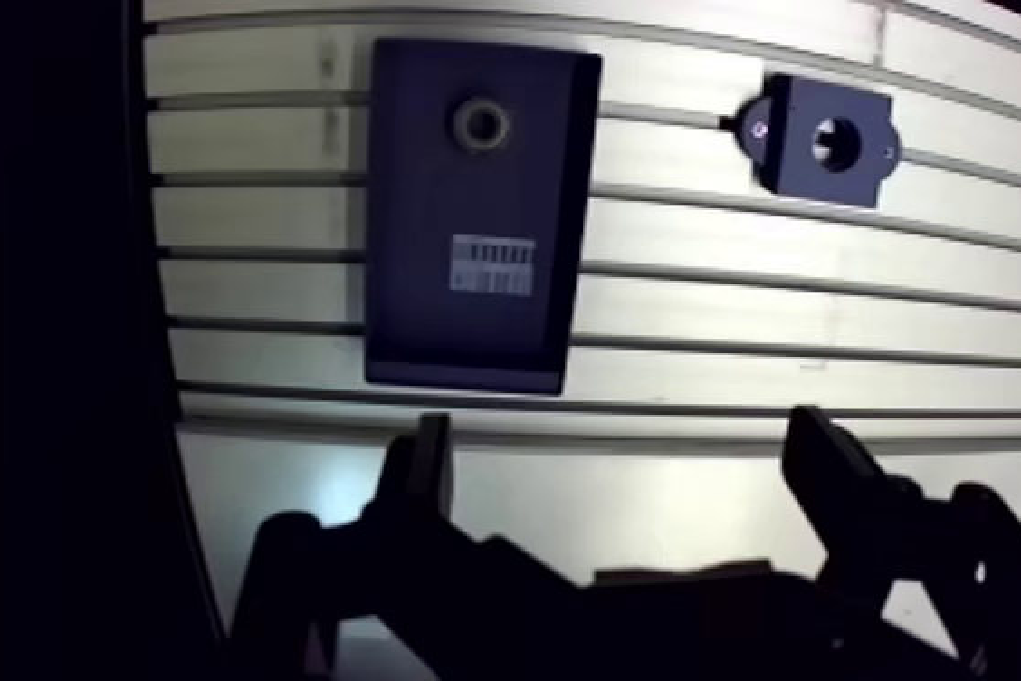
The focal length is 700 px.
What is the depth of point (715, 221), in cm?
42.3
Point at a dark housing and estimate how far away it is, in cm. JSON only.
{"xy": [828, 143], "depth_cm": 39.8}
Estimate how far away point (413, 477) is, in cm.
13.5
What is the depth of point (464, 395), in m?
0.472
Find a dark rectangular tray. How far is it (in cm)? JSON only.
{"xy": [467, 335], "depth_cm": 44.5}
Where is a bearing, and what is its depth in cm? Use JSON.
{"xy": [480, 125], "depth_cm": 38.8}
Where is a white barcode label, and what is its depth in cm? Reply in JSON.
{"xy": [493, 265], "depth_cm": 42.6}
